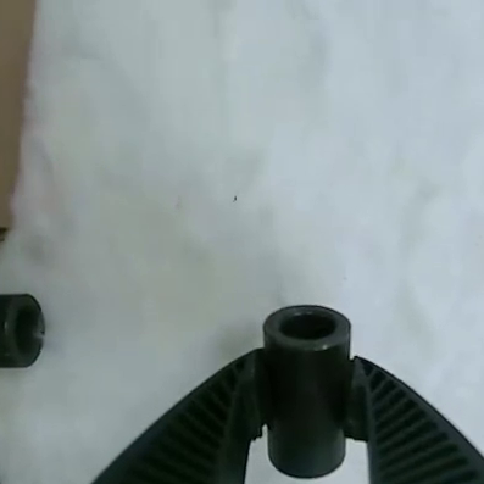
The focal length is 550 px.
Question: Before I go further, how long is the upright black sleeve near <305, 388>? Tell me briefly.
Answer: Roughly 1.5 in.

Question: will need to grip the upright black sleeve near <305, 388>, how wide is it
Tell me briefly.
Answer: It measures about 0.7 in.

Question: At what distance from the camera does the upright black sleeve near <305, 388> appear? Tell me briefly.
Answer: It's 4.6 in away.

